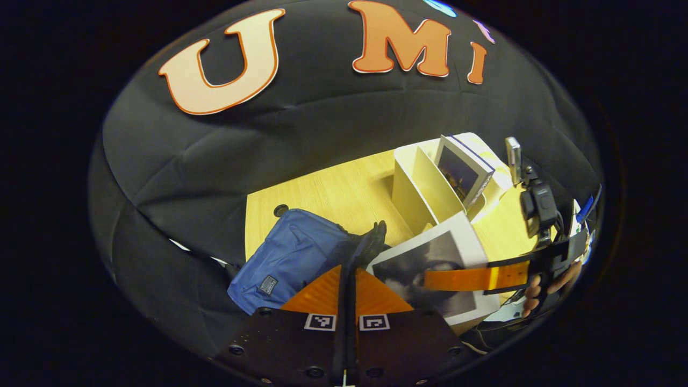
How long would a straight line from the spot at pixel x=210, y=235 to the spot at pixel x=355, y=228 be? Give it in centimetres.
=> 60.9 centimetres.
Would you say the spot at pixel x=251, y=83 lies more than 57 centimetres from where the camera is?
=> No.
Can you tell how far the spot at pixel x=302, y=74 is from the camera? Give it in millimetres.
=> 281 millimetres.
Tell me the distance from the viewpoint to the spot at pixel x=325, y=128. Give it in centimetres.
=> 45.7 centimetres.
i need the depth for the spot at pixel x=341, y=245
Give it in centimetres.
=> 34.9 centimetres.
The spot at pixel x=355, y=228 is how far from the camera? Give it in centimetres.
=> 47.4 centimetres.
